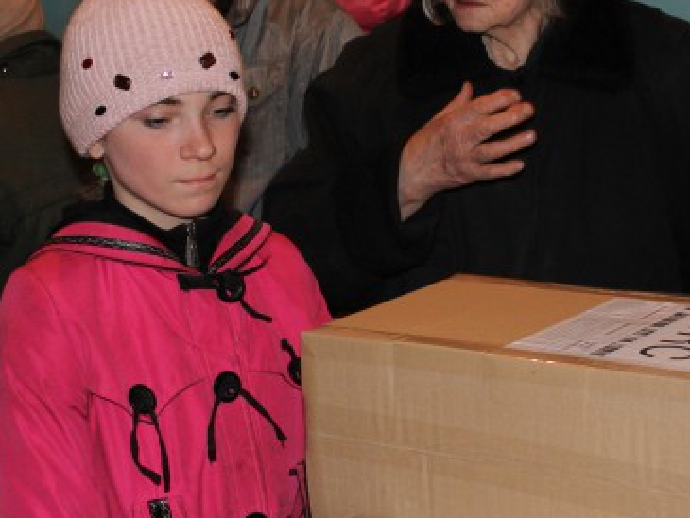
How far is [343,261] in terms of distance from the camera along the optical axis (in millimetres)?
1818

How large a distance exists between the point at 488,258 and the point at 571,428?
0.68 m

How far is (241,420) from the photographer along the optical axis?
4.90ft

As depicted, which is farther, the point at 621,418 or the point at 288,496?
the point at 288,496

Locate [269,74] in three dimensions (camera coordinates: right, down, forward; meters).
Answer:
(-0.15, -0.37, 2.90)

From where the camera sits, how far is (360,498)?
4.33 feet

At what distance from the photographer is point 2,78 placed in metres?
2.41

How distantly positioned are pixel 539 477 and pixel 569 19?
0.82m

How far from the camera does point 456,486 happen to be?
49.4 inches

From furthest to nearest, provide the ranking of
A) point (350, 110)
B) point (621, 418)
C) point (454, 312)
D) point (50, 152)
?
point (50, 152)
point (350, 110)
point (454, 312)
point (621, 418)

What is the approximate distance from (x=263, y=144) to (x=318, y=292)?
131 cm

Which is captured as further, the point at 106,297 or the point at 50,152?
the point at 50,152

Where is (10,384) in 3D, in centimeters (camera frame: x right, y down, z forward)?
(-33, 12, 144)

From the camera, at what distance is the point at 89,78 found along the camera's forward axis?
1.52 metres

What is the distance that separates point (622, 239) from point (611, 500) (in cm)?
70

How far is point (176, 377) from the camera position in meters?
1.47

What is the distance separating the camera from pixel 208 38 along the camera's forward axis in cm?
153

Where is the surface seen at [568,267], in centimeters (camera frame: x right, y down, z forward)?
(29, 1, 181)

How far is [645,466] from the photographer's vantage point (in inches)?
44.8

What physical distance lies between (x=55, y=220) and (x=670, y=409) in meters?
1.37

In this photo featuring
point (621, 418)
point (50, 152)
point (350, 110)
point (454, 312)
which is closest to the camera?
point (621, 418)

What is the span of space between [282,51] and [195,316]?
148 cm

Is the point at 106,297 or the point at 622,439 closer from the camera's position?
the point at 622,439
